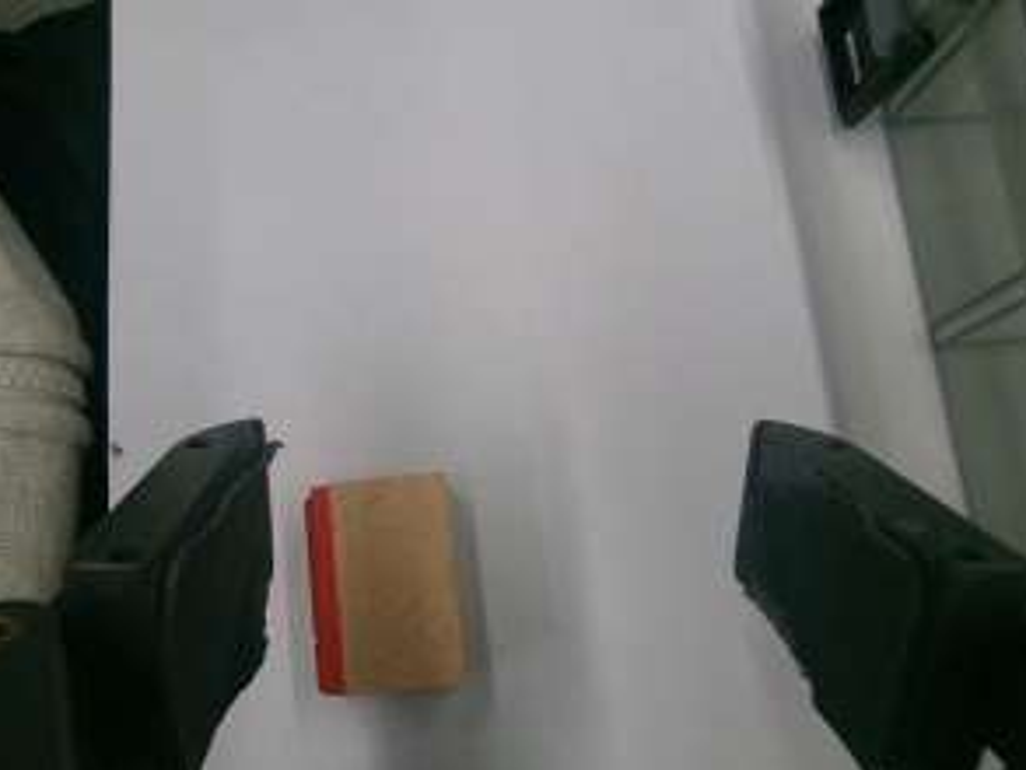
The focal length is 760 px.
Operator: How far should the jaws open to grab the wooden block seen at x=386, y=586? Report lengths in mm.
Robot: 23 mm.
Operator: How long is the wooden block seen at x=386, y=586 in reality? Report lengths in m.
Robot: 0.034 m.
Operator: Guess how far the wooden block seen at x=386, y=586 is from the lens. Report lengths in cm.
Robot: 12.4 cm.
